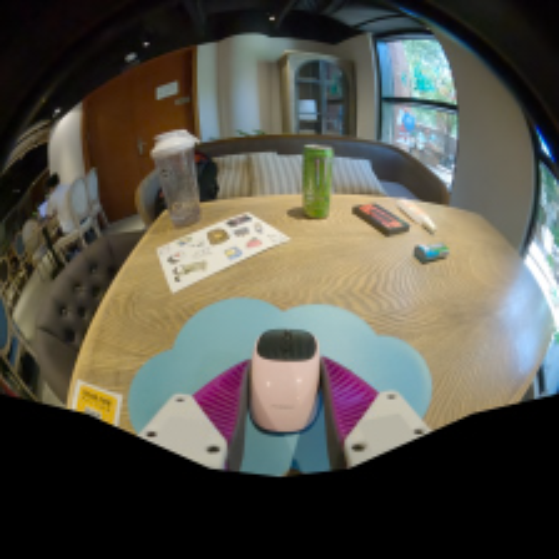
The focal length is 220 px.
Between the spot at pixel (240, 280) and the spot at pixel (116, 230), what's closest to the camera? The spot at pixel (240, 280)
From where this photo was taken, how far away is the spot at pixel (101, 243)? 55.1 centimeters
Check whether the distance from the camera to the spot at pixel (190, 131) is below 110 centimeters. No
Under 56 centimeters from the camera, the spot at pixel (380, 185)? No
